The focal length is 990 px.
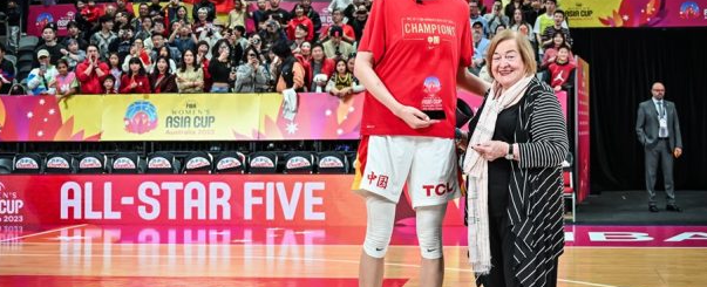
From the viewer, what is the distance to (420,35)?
4.51 m

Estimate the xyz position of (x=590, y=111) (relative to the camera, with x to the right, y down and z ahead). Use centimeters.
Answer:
(477, -64, 1999)

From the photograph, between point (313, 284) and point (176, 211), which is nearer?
point (313, 284)

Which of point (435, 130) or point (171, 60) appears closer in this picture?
point (435, 130)

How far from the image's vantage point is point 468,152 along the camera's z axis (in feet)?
14.5

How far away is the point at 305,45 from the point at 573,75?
12.7ft

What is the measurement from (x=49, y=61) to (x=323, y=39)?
4.31 meters

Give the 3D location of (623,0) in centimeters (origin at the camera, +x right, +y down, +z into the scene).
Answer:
(485, -257, 1786)

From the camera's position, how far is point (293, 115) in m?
13.7

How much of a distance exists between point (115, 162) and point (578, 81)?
6.81 m

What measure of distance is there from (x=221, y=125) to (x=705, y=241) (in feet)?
21.6

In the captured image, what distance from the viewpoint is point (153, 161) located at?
44.5 ft

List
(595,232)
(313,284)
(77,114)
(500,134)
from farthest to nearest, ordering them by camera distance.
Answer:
(77,114)
(595,232)
(313,284)
(500,134)

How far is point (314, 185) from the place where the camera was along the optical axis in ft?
42.9

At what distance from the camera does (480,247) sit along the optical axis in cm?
438

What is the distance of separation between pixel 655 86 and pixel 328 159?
544 centimetres

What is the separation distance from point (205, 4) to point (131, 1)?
3.26 metres

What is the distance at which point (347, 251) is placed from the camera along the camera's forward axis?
997 centimetres

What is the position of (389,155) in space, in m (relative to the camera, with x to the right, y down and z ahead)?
(0.17, 0.05, 4.54)

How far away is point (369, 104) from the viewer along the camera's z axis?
4.64m

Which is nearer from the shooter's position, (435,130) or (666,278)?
(435,130)

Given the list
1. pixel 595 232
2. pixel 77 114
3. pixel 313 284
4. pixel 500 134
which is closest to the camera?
pixel 500 134

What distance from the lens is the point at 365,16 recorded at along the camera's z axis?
16.0 meters
